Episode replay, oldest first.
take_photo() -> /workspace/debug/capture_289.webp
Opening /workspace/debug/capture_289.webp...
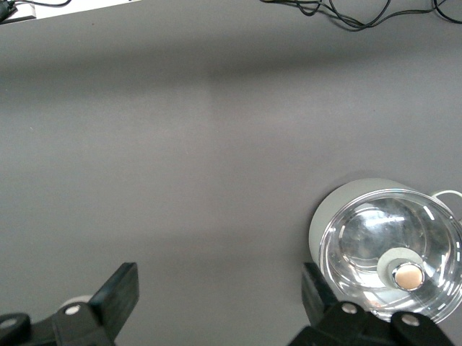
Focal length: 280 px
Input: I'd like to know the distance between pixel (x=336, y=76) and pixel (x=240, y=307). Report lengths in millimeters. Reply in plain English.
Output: Somewhere around 563 mm.
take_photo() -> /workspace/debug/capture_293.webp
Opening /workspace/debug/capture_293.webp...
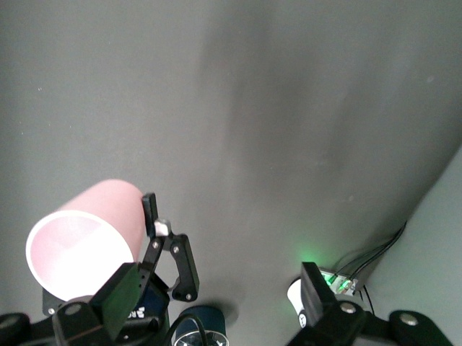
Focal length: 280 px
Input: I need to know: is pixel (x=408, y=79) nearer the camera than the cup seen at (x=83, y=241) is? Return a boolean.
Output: false
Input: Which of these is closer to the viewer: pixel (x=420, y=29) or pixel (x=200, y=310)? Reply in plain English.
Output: Pixel (x=420, y=29) is the nearer one.
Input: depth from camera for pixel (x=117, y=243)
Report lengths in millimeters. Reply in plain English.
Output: Approximately 227 mm.
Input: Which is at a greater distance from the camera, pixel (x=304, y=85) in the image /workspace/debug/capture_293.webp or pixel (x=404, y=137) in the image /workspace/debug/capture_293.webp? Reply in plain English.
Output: That would be pixel (x=404, y=137) in the image /workspace/debug/capture_293.webp.
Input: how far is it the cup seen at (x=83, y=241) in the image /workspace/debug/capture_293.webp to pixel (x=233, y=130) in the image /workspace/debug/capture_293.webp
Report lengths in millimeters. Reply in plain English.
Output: Approximately 430 mm.
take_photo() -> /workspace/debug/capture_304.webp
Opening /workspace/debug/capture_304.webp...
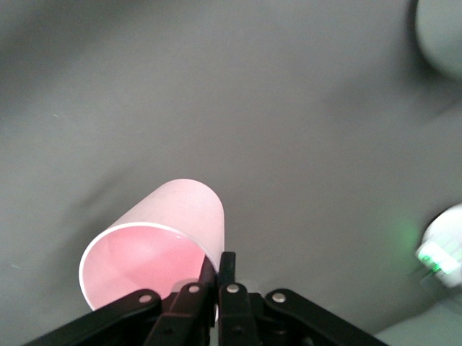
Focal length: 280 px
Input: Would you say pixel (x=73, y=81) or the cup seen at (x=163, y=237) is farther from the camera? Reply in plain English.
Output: Probably pixel (x=73, y=81).
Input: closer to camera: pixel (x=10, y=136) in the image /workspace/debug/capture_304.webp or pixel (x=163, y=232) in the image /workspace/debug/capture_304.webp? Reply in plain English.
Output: The nearer one is pixel (x=163, y=232) in the image /workspace/debug/capture_304.webp.
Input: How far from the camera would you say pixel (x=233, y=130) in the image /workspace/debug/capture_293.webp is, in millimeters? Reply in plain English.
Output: It's about 614 mm away.
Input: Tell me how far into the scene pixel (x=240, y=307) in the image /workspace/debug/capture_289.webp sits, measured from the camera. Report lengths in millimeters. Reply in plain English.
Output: The depth is 657 mm.
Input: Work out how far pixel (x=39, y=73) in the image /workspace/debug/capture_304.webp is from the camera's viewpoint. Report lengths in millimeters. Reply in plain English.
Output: Somewhere near 526 mm.
